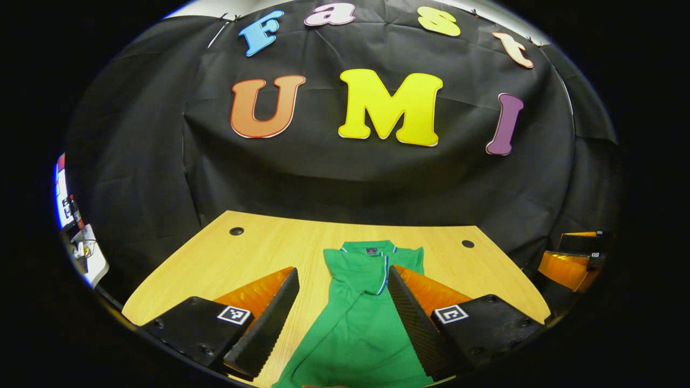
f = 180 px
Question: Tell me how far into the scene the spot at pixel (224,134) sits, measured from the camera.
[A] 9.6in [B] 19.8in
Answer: [B] 19.8in

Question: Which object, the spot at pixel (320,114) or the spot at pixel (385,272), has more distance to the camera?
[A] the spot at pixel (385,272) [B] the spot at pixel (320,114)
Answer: [B] the spot at pixel (320,114)

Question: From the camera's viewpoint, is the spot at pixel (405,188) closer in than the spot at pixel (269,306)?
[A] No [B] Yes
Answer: [A] No

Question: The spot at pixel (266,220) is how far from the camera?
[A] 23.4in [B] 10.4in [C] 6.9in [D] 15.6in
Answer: [A] 23.4in

